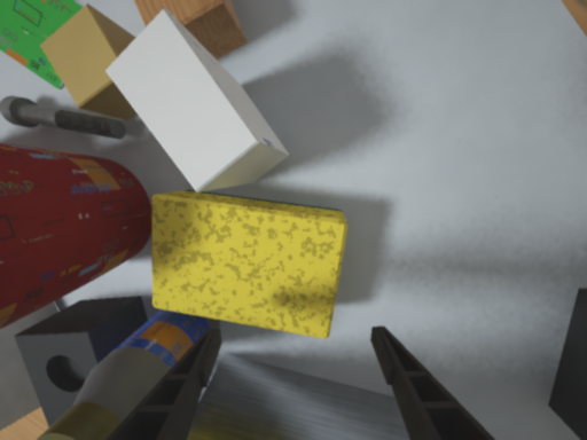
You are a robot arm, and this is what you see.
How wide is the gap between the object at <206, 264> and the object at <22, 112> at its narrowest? ~5.1 cm
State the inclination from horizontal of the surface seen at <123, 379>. ~65°
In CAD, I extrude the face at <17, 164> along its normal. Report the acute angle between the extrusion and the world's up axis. ~88°
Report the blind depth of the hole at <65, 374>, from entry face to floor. ~0.9 cm
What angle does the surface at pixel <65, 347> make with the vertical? ~90°
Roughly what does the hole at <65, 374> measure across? ~2.8 cm
